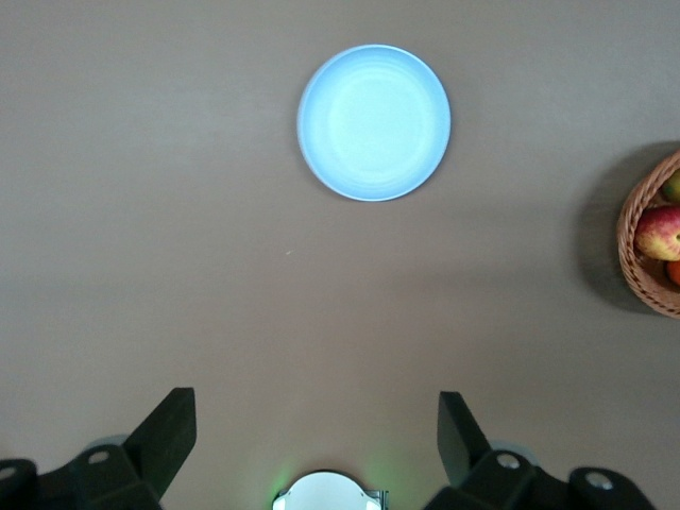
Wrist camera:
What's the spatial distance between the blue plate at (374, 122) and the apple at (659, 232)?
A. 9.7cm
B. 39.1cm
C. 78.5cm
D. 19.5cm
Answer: B.
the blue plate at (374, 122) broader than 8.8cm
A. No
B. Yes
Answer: B.
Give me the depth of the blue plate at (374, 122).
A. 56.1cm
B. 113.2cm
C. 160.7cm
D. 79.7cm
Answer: A.
